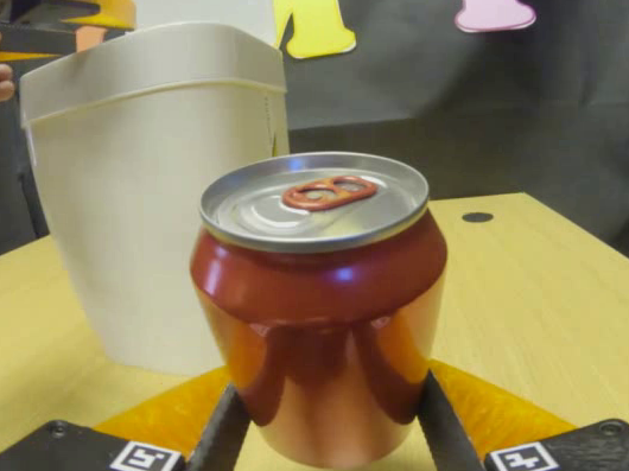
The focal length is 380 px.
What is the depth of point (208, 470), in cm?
6.9
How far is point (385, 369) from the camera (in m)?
0.083
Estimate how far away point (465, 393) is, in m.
0.104
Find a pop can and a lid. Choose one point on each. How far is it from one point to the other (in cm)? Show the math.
Pop can: pixel (319, 254), depth ≈ 7.2 cm
Lid: pixel (362, 192), depth ≈ 8.9 cm
Offset across the image ≈ 1.7 cm
Depth offset = 8.9 - 7.2 = 1.7 cm
Distance = √(offset across the image² + depth offset²) = √(1.7² + 1.7²) = 2.4 cm
